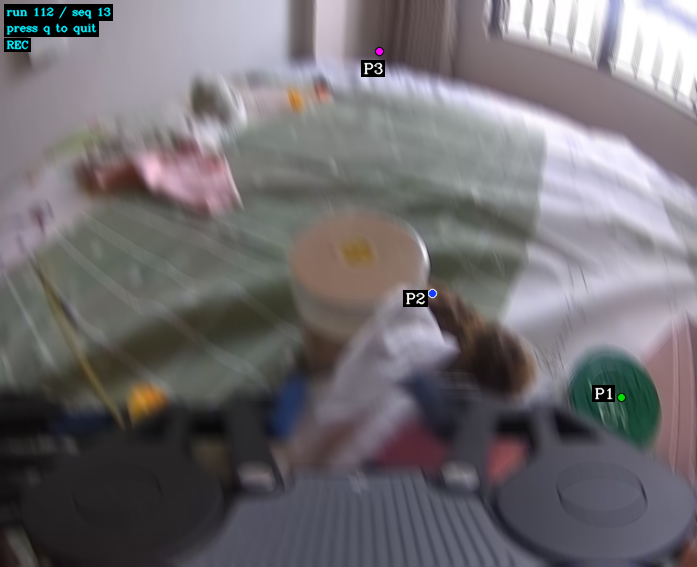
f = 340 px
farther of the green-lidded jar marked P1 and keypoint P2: keypoint P2
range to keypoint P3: 180.0 cm
